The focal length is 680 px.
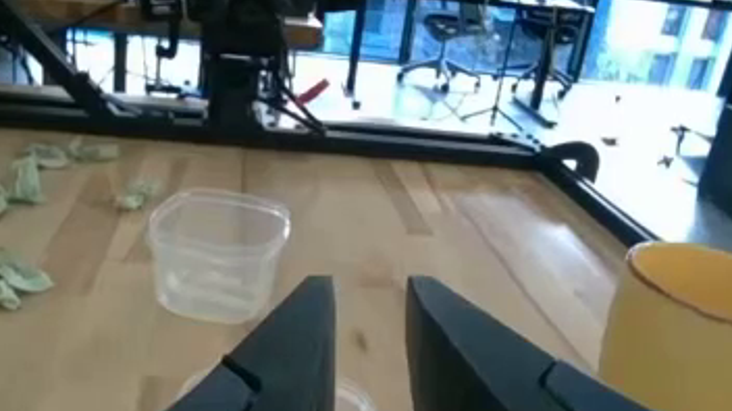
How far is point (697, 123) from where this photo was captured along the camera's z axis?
14.218ft

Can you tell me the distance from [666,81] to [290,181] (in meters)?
4.698

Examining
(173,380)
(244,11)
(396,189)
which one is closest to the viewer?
(173,380)

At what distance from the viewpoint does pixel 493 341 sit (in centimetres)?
8.4

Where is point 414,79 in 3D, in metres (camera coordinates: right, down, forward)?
(0.311, -0.820, 4.444)

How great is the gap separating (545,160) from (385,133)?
189mm

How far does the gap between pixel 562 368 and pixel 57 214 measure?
51.6 cm

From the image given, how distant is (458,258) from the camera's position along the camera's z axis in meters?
0.557

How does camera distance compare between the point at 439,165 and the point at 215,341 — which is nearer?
the point at 215,341

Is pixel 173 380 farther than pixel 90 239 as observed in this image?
No

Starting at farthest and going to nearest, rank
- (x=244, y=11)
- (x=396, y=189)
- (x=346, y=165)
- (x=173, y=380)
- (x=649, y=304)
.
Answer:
(x=346, y=165)
(x=396, y=189)
(x=244, y=11)
(x=173, y=380)
(x=649, y=304)

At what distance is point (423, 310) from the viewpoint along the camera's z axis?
0.323ft

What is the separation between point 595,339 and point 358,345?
0.167 metres

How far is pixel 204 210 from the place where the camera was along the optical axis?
452mm

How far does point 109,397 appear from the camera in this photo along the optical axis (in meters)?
0.339

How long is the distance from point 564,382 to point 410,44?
443.5 cm

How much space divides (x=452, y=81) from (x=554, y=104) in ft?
2.322

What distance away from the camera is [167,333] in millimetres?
399

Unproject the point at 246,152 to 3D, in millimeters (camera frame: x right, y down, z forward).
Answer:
(-130, -57, 727)

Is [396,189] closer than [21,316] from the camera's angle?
No

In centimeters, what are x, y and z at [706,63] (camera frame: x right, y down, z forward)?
(230.6, -97.1, 473.8)

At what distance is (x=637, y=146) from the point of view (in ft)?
13.866

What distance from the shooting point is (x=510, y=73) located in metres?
4.481
